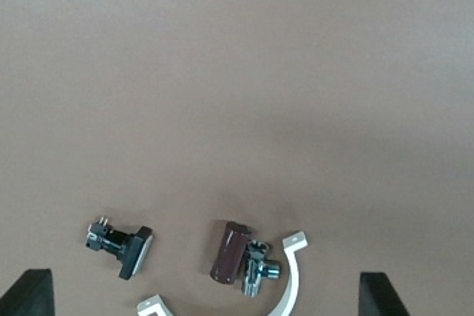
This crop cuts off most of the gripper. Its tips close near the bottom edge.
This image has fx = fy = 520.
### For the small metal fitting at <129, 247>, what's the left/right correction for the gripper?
left 10.5 centimetres

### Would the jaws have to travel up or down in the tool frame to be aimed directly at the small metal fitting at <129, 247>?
down

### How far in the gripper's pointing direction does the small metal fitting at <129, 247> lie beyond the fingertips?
36.8 centimetres

